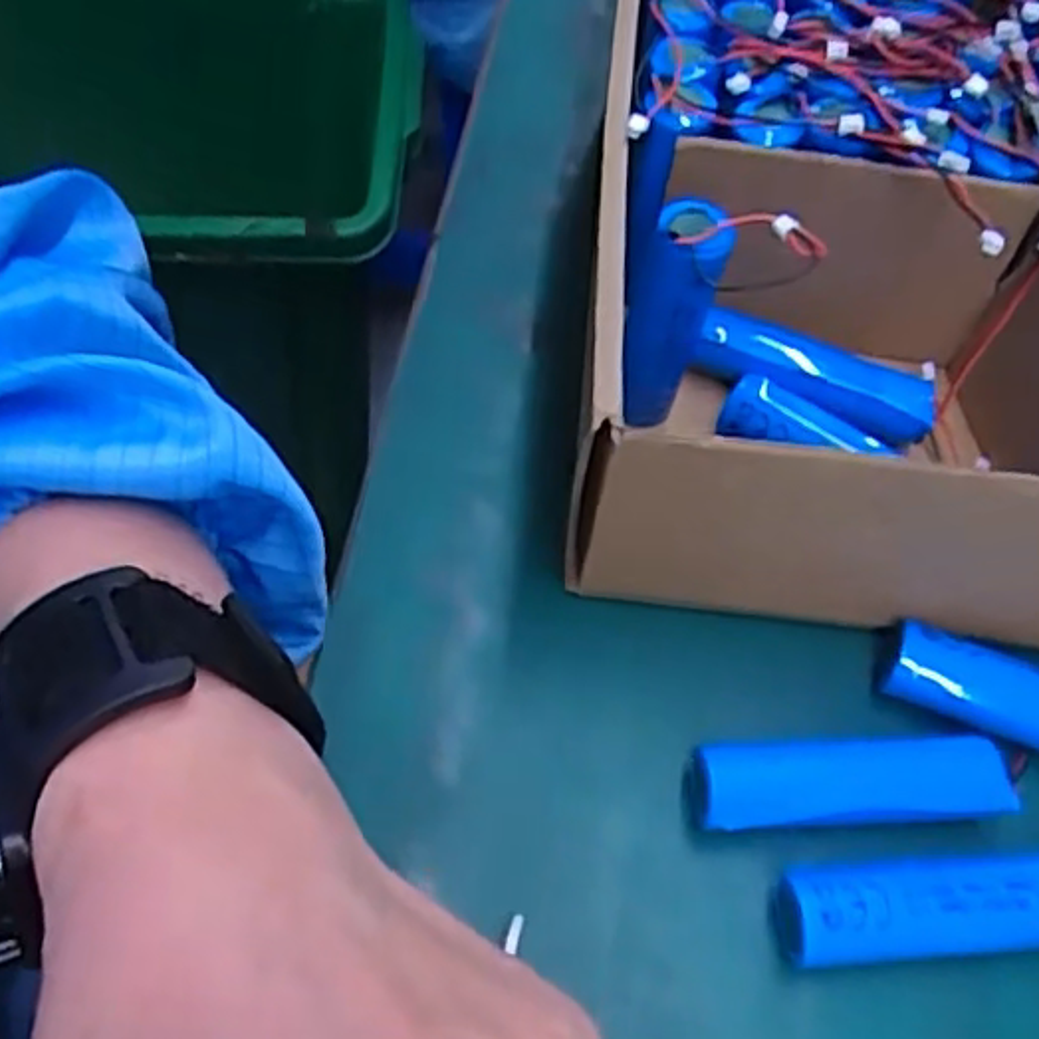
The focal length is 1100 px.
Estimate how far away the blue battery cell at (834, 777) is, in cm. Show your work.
Endpoints: (690, 791), (1012, 779)
Actual size ≈ 7.2 cm
Size in the image = √((1012 - 690)² + (791 - 779)²) = 322 px
Distance from the camera = focal length × actual size / size in the image = 1100 × 7.2 / 322 = 24.6 cm
